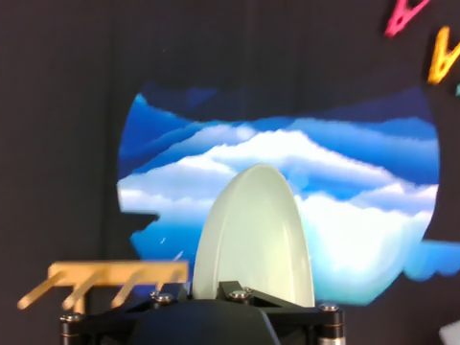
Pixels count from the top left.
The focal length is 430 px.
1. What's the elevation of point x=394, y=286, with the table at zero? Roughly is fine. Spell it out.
Zero centimetres
